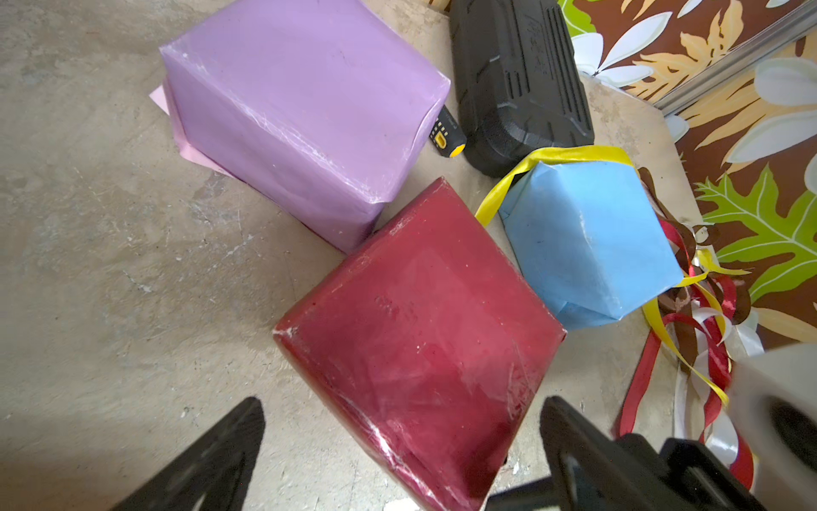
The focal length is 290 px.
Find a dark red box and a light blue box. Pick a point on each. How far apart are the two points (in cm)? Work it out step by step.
Dark red box: pixel (420, 331), depth ≈ 15.6 cm
Light blue box: pixel (583, 239), depth ≈ 23.3 cm
Offset in the image plane ≈ 14.6 cm
Depth offset = 23.3 - 15.6 = 7.7 cm
Straight-line distance = √(offset in the image plane² + depth offset²) = √(14.6² + 7.7²) = 16.5 cm
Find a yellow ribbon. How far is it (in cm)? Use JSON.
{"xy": [575, 153], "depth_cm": 27.1}
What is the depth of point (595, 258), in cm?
23.1
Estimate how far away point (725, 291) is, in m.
0.414
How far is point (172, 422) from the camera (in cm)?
16.2
